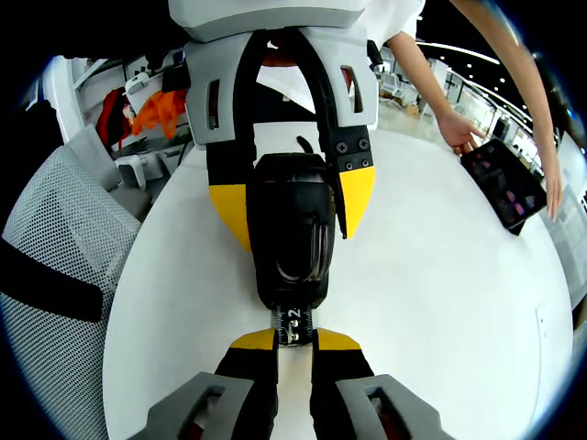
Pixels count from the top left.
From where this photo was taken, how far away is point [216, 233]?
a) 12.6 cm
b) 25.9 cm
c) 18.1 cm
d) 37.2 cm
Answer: c
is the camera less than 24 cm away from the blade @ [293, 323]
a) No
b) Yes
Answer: b
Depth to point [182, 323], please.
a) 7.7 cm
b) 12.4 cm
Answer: b
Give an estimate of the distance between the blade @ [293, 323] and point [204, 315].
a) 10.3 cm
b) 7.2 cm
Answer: b
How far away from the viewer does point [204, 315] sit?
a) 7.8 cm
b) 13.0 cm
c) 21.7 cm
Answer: b
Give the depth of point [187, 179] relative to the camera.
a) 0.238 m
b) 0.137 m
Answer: a
